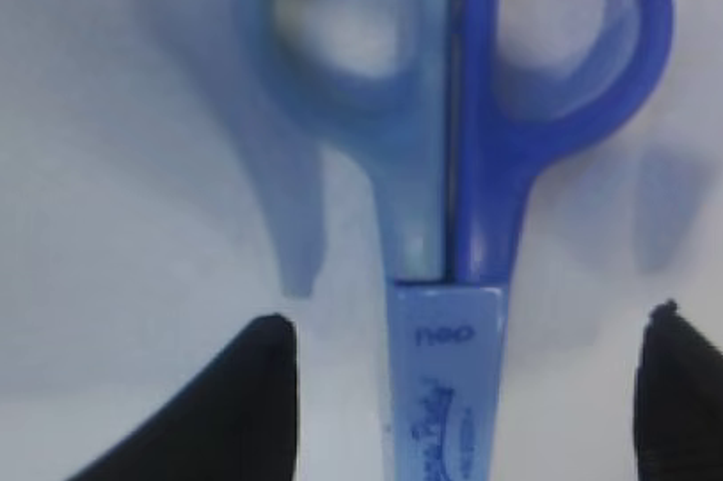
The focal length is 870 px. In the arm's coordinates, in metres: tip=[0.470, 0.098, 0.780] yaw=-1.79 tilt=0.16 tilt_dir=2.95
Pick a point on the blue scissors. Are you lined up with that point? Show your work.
Blue scissors: pixel (455, 194)
Where the gripper would land: (468, 348)
Gap right in the image ≈ -0.002 m
Gap up in the image ≈ 0.024 m
Image right, in the arm's axes = (cos(yaw), sin(yaw)) = (cos(-1.79), sin(-1.79)) = (-0.217, -0.976)
Image up, in the arm's axes = (-sin(yaw), cos(yaw)) = (0.976, -0.217)
Move = gap right × image right + gap up × image up = -0.002 × (-0.217, -0.976) + 0.024 × (0.976, -0.217) = (0.024, -0.003) m
Target = tip + move = (0.470, 0.098) + (0.024, -0.003) = (0.494, 0.095) m
Distance to move = √(0.024² + (-0.003)²) = 0.024 m
Lined up (within 0.02 m)? 0.024 ≥ 0.02, so no
